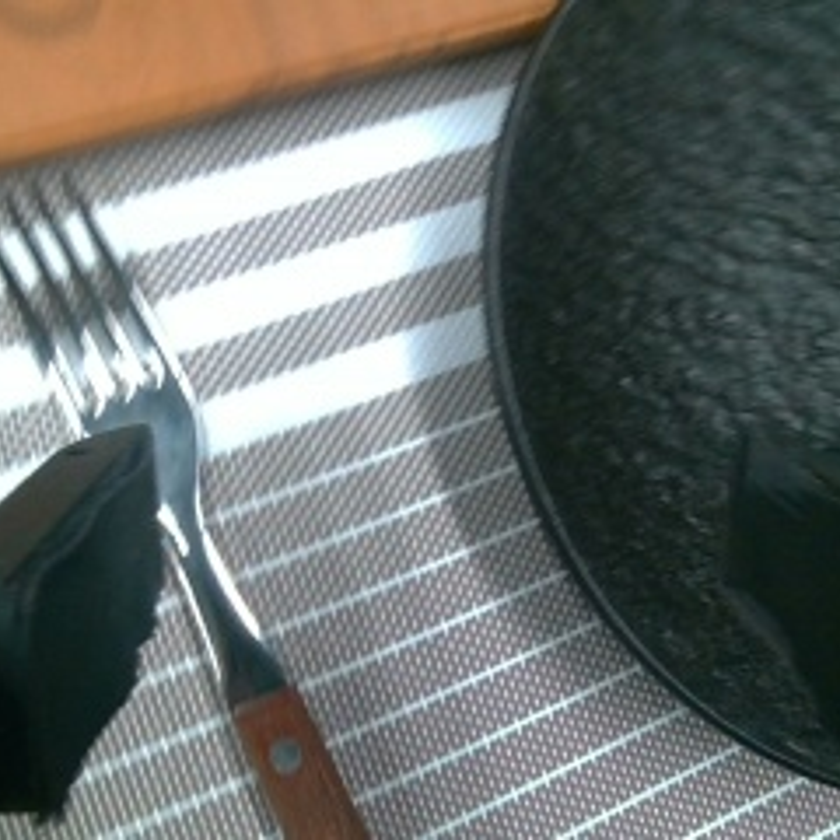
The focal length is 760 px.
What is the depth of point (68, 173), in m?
0.156
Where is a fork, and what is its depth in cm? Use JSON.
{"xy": [103, 348], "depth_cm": 15.4}
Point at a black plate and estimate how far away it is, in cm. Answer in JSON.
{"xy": [803, 246], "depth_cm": 17.2}
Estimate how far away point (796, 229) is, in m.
0.172
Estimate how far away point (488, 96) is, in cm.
17.3
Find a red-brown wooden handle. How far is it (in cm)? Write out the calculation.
Location: (292, 761)
Edge pixels: (263, 789), (329, 758)
Span in pixels = √((329 − 263)² + (789 − 758)²) = 73 px
Physical span ≈ 1.4 cm
Distance from the camera = focal length × physical span / span in pixels = 760 × 1.4 / 73 = 14.6 cm
